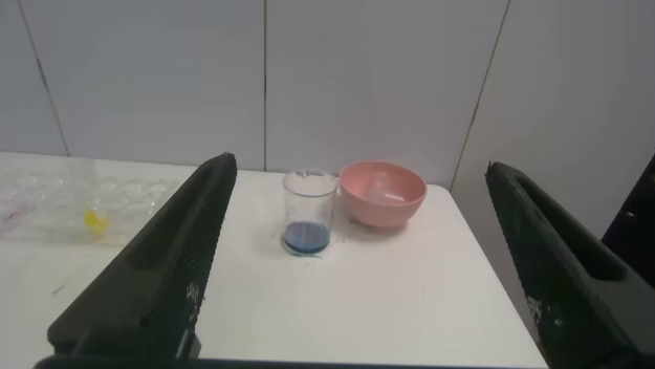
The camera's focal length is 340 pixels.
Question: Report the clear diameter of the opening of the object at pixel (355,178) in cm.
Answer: 15

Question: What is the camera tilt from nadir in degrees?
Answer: 60

